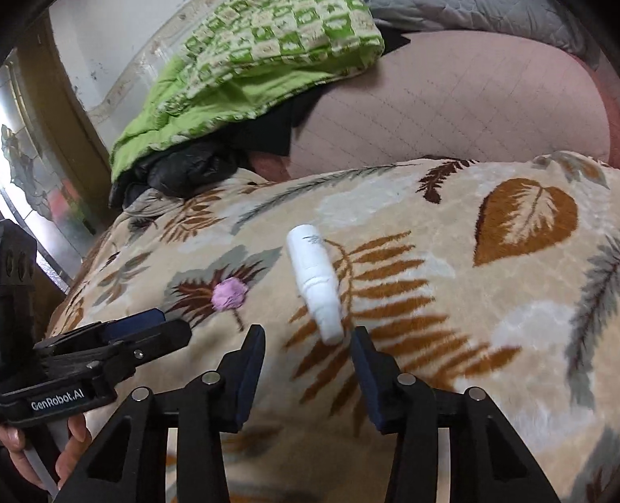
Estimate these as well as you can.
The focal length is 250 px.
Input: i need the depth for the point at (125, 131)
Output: 43 cm
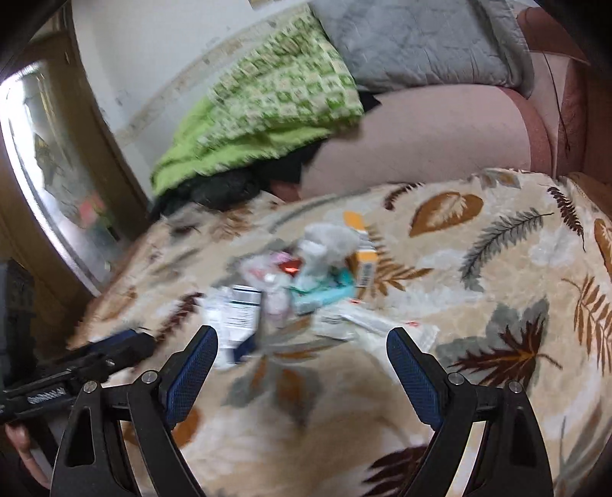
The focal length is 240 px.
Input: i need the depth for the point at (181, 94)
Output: 71 cm
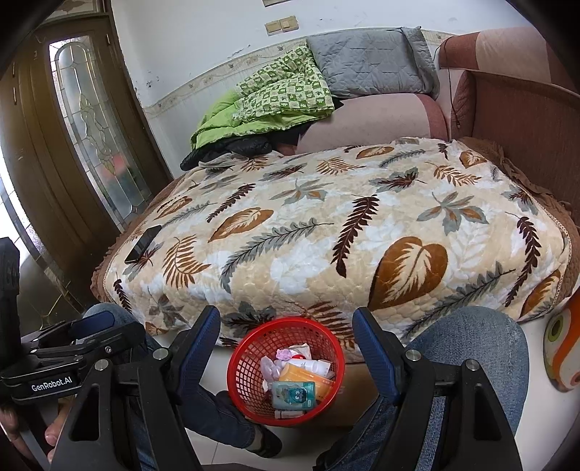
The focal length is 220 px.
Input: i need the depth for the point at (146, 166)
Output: 119 cm
